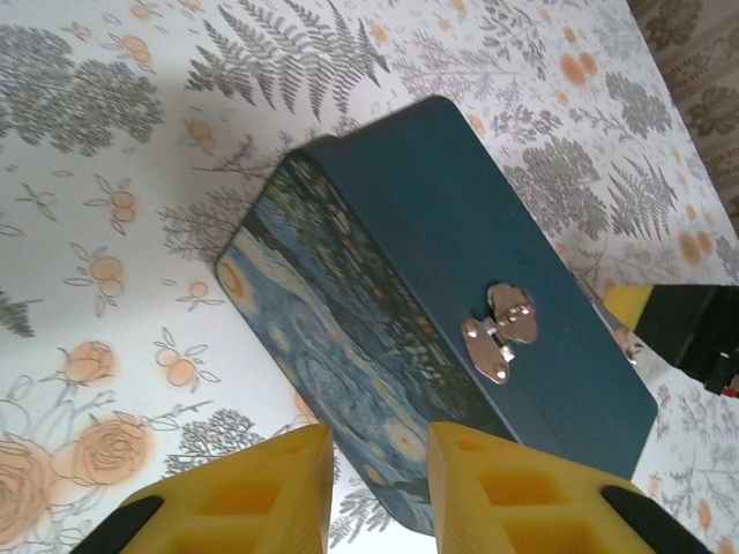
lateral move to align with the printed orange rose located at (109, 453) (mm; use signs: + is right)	-117
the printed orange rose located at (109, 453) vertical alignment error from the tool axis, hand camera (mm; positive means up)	-81
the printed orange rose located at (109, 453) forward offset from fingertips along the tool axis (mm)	71
